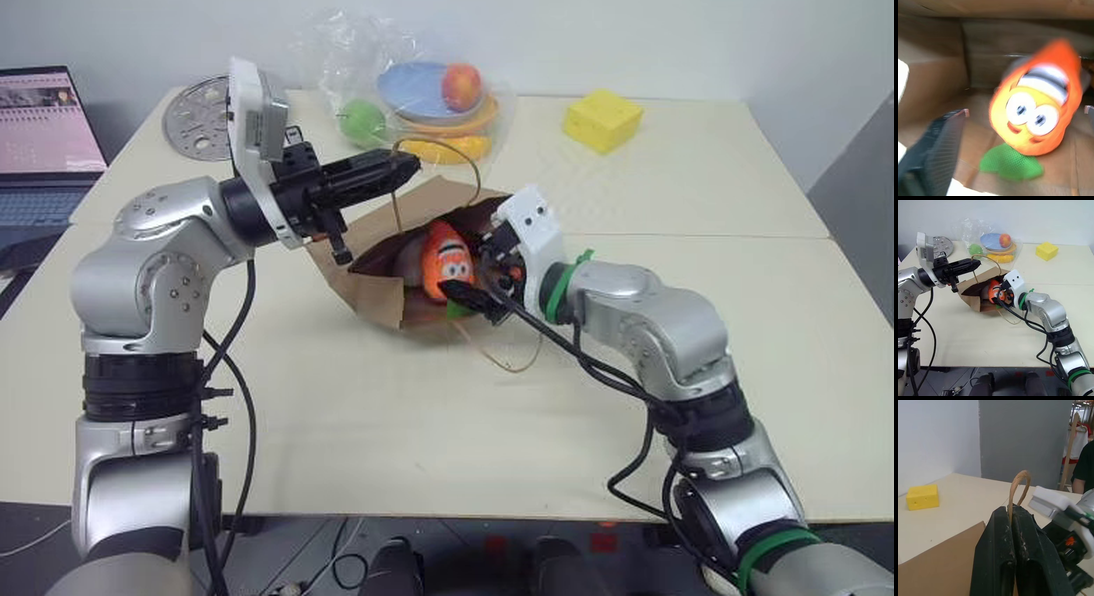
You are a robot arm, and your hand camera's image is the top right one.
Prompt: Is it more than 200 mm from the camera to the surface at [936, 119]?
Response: No.

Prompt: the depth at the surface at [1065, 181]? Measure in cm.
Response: That's 11.6 cm.

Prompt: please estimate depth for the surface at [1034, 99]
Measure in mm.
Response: Looks like 129 mm.

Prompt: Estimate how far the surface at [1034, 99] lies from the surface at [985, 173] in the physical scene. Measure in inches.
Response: Looks like 2.6 in.

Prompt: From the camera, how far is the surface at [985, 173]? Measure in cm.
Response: 13.1 cm, roughly.

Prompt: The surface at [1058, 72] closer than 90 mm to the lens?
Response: No.

